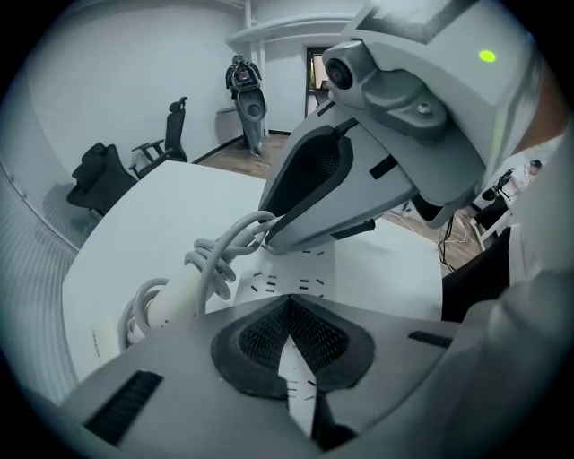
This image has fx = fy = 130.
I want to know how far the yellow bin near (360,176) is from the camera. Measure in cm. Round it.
I don't see a yellow bin.
